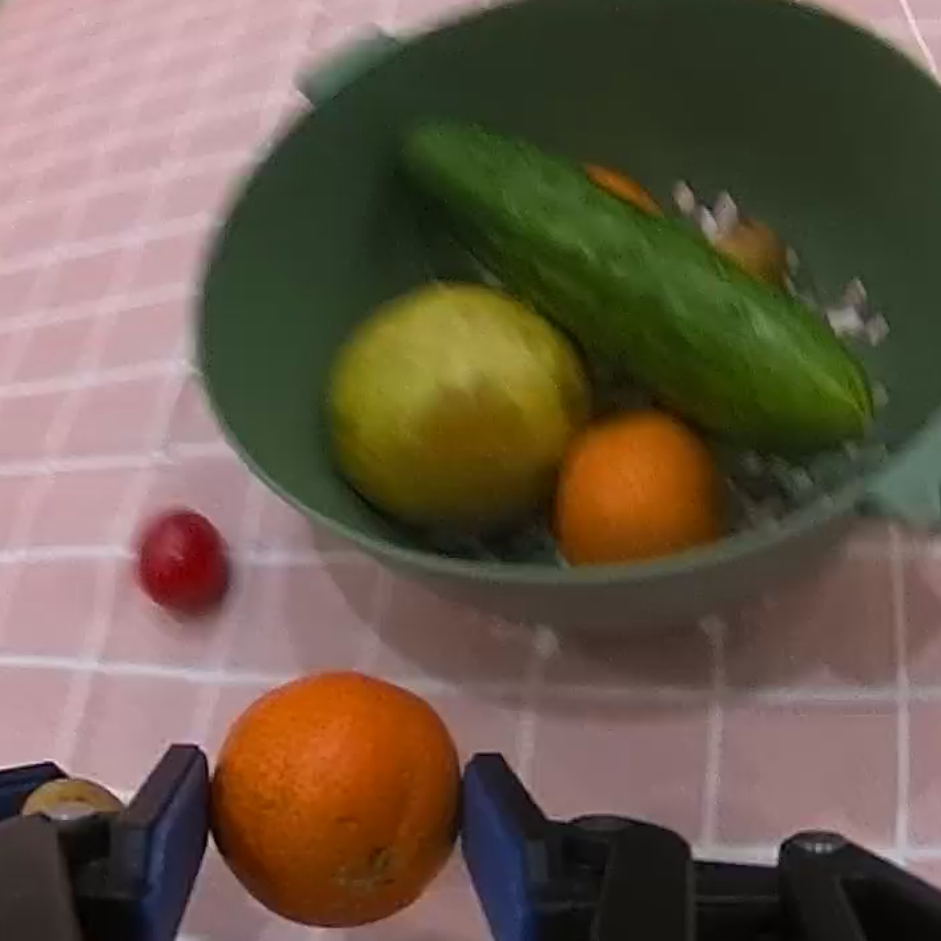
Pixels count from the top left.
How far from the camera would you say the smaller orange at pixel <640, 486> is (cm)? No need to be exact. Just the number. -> 21
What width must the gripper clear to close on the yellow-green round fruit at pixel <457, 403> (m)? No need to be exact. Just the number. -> 0.06
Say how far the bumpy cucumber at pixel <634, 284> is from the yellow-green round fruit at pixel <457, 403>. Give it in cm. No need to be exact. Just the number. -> 5
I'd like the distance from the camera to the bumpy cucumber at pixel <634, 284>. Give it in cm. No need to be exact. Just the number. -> 21
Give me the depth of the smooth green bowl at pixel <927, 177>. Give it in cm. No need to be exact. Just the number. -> 20
